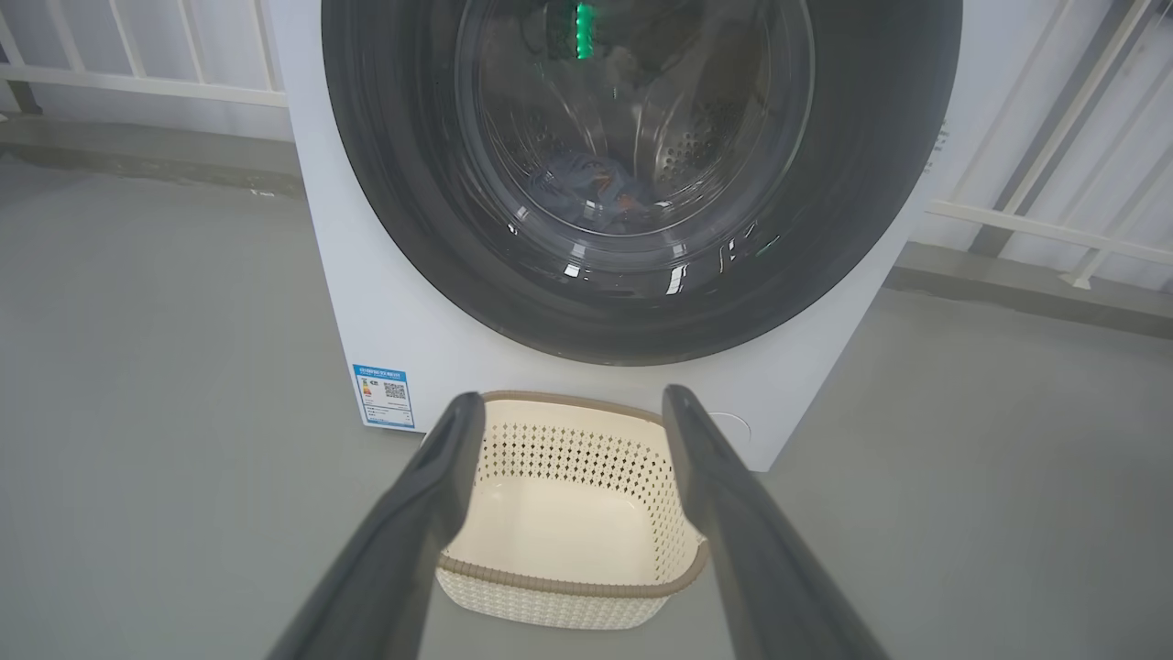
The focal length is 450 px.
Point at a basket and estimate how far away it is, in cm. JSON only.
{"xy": [575, 548], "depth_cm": 52.5}
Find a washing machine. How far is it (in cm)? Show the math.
Pixel: (535, 172)
Endpoints: (316, 235), (907, 235)
Size in the image = 907 - 316 = 591 px
Real size ~ 57.4 cm
Distance from the camera = focal length * real size / size in the image = 450 * 57.4 / 591 = 43.7 cm
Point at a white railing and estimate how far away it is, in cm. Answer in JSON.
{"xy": [202, 88], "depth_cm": 94.5}
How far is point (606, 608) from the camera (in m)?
0.374
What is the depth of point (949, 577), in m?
0.532
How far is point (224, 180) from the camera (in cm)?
101.2
